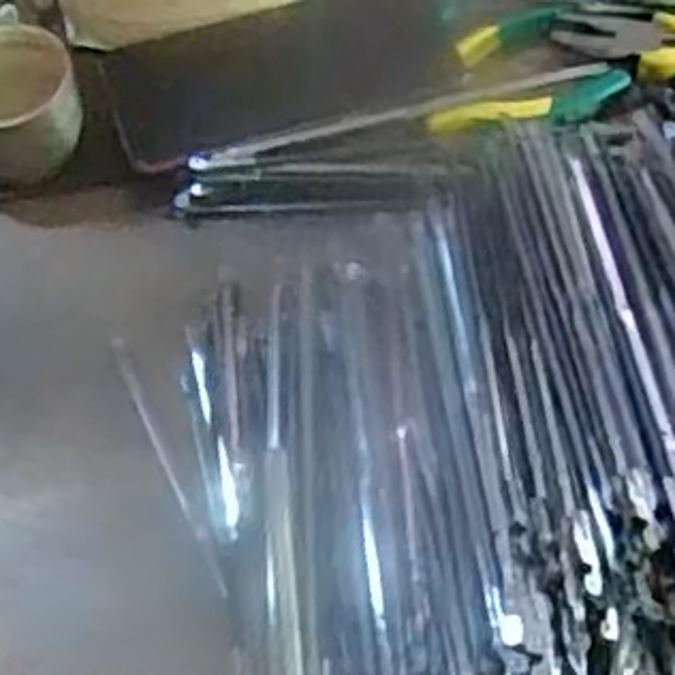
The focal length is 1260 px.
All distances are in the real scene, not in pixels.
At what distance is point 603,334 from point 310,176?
0.161m

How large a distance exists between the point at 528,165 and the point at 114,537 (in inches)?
8.30

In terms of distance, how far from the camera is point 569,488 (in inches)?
15.68

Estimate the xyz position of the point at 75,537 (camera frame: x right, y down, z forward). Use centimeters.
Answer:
(-9.8, 7.4, 46.6)

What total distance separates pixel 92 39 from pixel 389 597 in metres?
0.318

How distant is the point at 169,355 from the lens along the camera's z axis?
1.658 ft

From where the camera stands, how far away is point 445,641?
1.350 ft

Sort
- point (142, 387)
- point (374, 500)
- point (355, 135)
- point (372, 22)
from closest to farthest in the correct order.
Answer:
point (374, 500)
point (142, 387)
point (355, 135)
point (372, 22)

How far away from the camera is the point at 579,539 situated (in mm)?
386

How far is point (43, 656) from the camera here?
446 mm

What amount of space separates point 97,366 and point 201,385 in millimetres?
46

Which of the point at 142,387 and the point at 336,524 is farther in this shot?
the point at 142,387

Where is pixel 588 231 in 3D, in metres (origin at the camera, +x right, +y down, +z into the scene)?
(0.091, -0.039, 0.469)

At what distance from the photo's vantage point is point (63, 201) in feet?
1.871

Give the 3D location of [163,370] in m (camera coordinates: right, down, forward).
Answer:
(-0.070, 0.013, 0.502)

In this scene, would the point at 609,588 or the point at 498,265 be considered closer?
the point at 609,588

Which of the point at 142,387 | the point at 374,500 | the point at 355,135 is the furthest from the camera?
the point at 355,135

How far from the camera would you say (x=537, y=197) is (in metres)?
0.479

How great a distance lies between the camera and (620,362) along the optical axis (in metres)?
0.433

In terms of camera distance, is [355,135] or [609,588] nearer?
[609,588]

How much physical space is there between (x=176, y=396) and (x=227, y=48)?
0.697 ft

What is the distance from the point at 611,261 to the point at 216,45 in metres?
0.255

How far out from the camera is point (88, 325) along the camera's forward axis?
1.701ft
